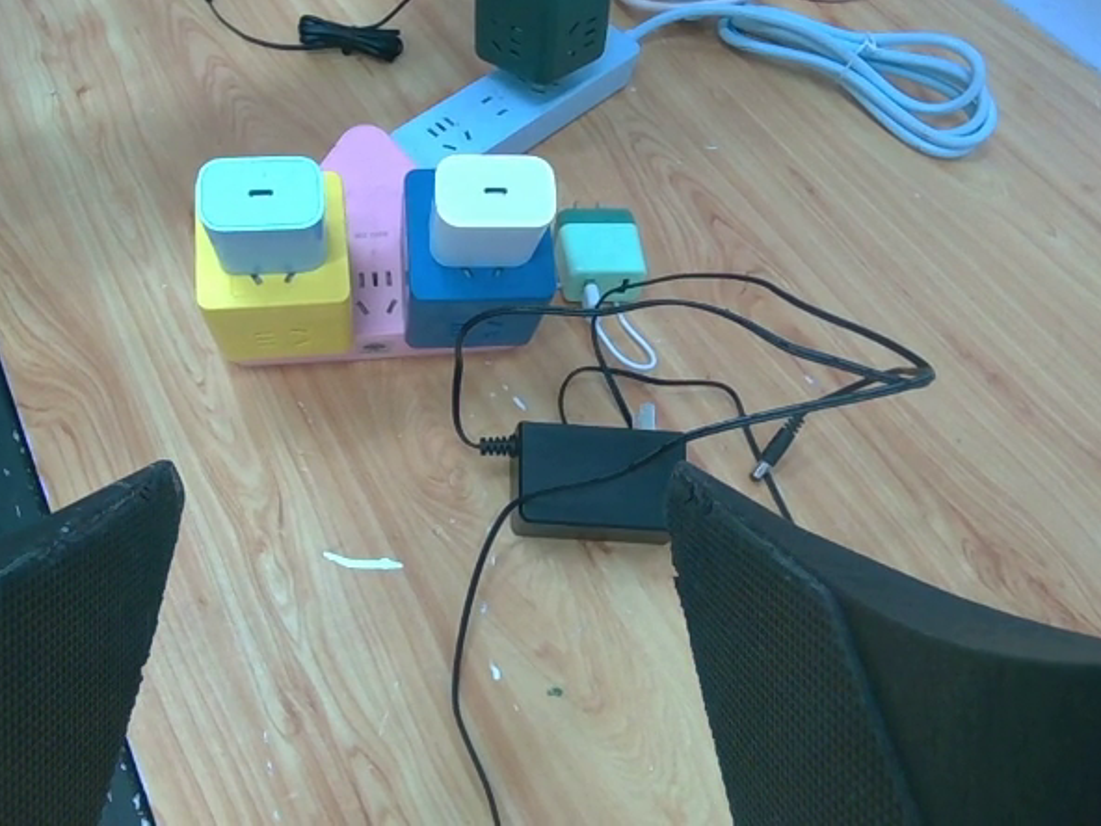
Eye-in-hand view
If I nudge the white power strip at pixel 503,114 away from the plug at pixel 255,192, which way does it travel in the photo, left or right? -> right
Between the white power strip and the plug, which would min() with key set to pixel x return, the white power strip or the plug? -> the plug
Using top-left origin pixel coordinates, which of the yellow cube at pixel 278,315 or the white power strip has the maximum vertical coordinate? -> the yellow cube
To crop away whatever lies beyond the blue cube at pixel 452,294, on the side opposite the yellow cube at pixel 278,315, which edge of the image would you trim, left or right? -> right
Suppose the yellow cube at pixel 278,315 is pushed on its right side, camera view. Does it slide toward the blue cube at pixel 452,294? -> no
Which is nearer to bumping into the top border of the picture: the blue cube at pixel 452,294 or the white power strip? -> the white power strip
